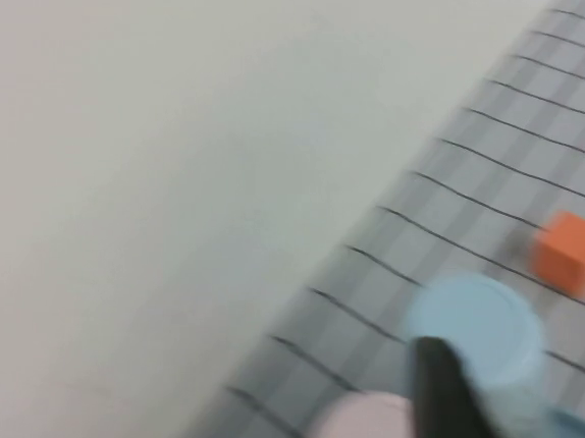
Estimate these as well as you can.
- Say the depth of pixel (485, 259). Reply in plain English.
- I'd say 48.0 cm.
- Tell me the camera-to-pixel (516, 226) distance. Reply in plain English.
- Around 49.6 cm.
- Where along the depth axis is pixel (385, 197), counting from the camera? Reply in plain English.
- About 54.3 cm.
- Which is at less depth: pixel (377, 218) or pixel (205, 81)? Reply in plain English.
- The nearer one is pixel (205, 81).
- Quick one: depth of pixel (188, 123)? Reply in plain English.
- Pixel (188, 123) sits about 34.8 cm away.
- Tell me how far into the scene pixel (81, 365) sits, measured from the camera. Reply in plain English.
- The depth is 36.3 cm.
